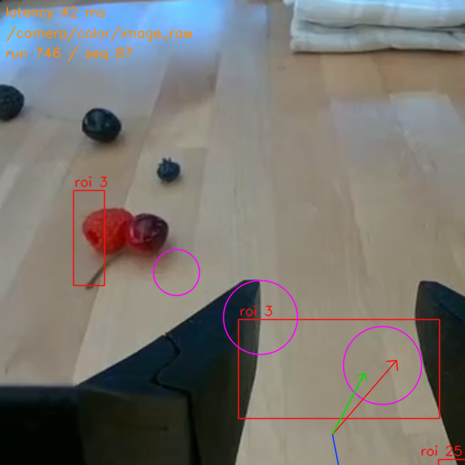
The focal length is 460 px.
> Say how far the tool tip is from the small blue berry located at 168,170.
8.3 inches.
